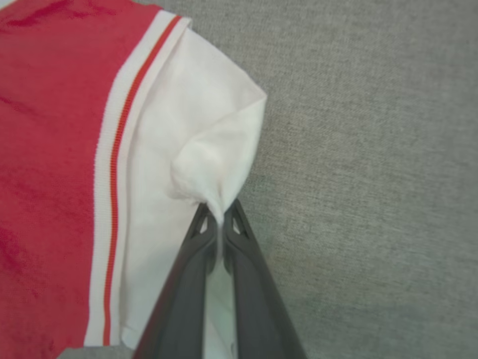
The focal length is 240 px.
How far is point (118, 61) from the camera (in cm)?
11.5
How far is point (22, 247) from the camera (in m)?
0.121
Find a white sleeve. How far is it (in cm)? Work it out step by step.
Position in the image: (184, 116)
Edge pixels: (121, 295), (232, 62)
Size in the image = sqrt((232 - 121)^2 + (295 - 62)^2) = 258 px
Real size: about 12.0 cm
Distance = focal length * real size / size in the image = 240 * 12.0 / 258 = 11.2 cm
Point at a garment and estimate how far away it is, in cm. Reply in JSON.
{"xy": [76, 113], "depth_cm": 11.8}
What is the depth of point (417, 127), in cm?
10.7
